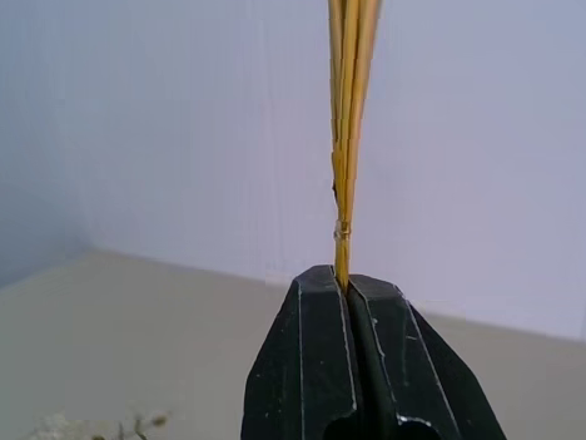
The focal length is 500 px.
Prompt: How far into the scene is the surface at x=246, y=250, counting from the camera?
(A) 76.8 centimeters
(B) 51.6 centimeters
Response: (A)

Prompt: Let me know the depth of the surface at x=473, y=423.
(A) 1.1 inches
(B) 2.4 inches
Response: (B)

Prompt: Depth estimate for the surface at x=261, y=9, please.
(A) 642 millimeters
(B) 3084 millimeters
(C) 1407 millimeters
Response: (A)

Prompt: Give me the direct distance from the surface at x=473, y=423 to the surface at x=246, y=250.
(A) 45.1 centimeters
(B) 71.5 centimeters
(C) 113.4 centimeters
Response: (B)

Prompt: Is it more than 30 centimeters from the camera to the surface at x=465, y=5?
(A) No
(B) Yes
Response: (B)

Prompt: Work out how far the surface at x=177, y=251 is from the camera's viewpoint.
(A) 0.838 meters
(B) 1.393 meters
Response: (A)

